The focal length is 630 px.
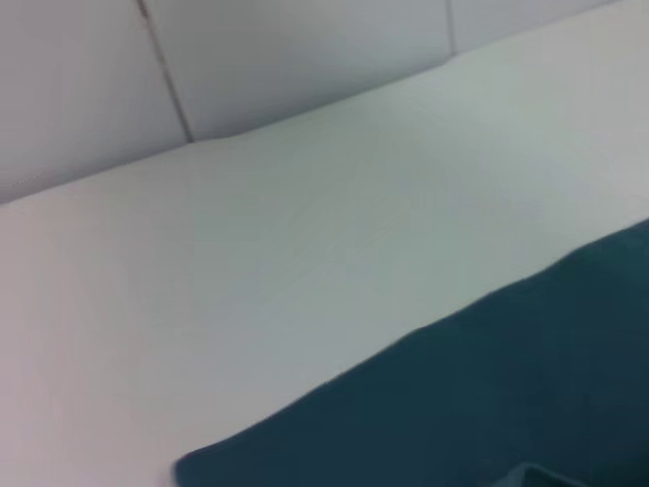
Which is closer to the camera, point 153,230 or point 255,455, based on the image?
point 255,455

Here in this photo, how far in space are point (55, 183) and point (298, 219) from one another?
0.296 metres

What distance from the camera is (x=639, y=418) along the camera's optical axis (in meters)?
0.333

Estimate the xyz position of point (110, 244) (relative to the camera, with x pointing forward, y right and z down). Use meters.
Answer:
(0.605, -0.205, 0.001)

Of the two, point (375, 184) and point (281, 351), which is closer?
point (281, 351)

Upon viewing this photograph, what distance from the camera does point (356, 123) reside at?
0.744 metres

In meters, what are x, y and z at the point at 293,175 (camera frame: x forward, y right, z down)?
(0.657, -0.032, -0.071)

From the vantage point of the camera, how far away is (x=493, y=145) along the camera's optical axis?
62.8cm

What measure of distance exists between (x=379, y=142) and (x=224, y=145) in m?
0.196

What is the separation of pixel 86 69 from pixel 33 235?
7.05 inches

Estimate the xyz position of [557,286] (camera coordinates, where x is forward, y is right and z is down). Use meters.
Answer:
(0.432, 0.159, 0.029)

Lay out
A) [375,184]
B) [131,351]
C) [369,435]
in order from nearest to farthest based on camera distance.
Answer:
1. [369,435]
2. [131,351]
3. [375,184]

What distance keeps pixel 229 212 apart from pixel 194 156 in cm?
16.8

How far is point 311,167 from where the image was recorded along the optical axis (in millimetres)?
666

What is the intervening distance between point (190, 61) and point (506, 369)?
0.492 m

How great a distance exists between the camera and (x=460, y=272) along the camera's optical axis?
465 mm

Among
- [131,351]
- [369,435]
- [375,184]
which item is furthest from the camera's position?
[375,184]

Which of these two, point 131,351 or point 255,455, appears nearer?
point 255,455

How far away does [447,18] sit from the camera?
33.17 inches

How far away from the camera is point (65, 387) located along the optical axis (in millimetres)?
440

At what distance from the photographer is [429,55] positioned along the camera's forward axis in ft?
2.807

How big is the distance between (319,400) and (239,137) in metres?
0.458

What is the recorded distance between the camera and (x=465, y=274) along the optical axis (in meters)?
0.462
